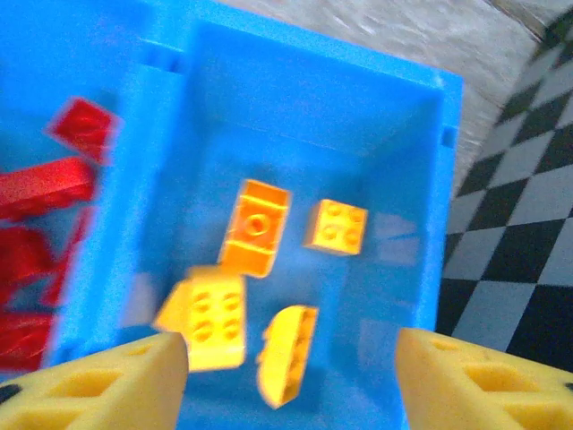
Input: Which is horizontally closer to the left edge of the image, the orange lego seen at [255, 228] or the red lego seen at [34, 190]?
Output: The red lego
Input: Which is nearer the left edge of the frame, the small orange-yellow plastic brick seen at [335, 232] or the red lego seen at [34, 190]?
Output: The red lego
